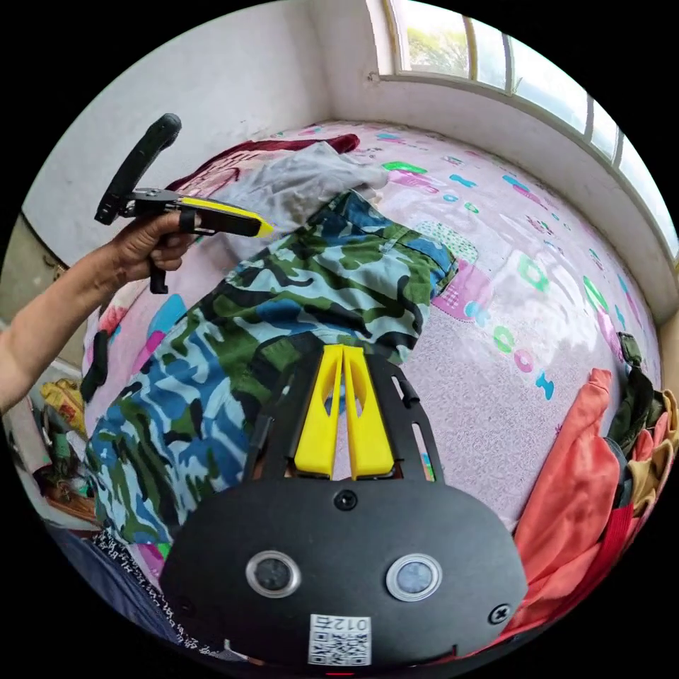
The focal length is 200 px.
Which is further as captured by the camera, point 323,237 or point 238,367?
point 323,237

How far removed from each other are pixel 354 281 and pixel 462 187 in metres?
0.65

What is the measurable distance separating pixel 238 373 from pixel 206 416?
0.08 meters

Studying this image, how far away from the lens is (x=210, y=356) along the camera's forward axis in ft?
0.97

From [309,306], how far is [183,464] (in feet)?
1.06

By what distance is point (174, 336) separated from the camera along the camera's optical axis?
0.31 meters

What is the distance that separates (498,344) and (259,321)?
1.359 feet

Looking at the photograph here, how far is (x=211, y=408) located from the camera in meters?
0.25

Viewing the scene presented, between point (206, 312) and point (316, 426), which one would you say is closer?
point (316, 426)

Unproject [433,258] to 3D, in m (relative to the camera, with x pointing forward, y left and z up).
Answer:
(0.306, -0.161, 0.153)

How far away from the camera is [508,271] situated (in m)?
0.34

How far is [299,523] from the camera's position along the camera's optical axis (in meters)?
0.04

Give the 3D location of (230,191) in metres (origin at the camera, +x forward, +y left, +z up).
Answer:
(0.405, 0.305, 0.431)

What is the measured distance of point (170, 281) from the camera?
44.9 centimetres

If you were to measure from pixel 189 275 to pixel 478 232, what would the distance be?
0.79 metres

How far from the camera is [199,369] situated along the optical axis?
0.926ft

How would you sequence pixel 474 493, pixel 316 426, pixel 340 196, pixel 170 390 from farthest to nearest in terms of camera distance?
pixel 340 196 > pixel 170 390 > pixel 474 493 > pixel 316 426

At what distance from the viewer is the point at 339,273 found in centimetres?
32.0

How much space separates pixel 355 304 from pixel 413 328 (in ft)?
0.31

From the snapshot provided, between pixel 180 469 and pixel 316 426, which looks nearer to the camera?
pixel 316 426

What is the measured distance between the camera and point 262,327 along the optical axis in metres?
0.30

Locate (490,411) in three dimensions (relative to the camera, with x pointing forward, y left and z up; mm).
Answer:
(251, -236, -102)

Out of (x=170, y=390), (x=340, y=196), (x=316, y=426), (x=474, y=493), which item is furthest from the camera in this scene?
(x=340, y=196)
